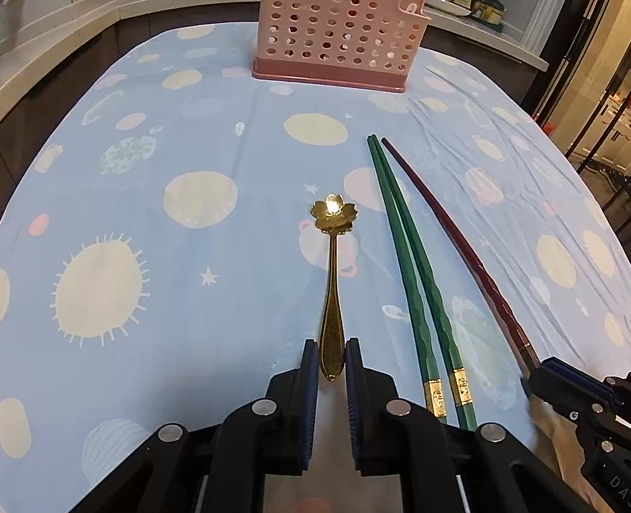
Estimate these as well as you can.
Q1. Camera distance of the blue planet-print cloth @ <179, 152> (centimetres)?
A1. 20.9 cm

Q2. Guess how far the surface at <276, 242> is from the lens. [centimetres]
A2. 17.5 cm

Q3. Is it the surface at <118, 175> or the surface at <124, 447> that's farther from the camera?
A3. the surface at <118, 175>

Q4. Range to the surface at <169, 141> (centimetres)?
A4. 21.6 cm

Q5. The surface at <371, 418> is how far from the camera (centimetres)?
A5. 7.2 cm

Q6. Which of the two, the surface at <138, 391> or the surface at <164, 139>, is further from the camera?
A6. the surface at <164, 139>

